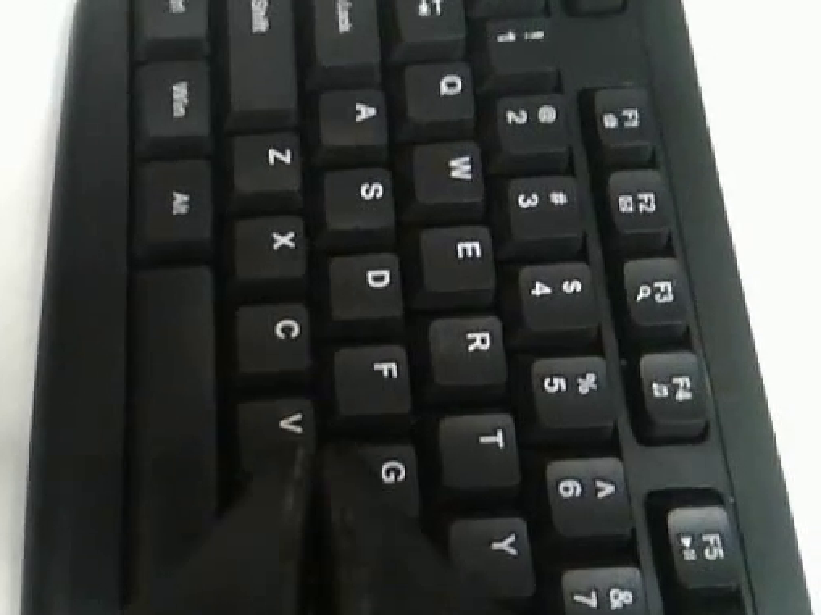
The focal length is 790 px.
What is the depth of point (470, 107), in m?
0.167
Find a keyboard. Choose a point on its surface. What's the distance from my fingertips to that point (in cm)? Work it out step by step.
Where the fingertips would meet: pixel (314, 542), depth ≈ 12.0 cm
Keyboard: pixel (389, 210), depth ≈ 16.1 cm
Forward = object depth - fingertip depth = 16.1 - 12.0 = 4.1 cm
Right of the fingertips ≈ 1.6 cm
Down from the fingertips ≈ -5.6 cm
Total distance = √(forward² + right² + down²) = √(4.1² + 1.6² + (-5.6)²) = 7.1 cm
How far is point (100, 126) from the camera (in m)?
0.173
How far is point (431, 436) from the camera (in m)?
0.149
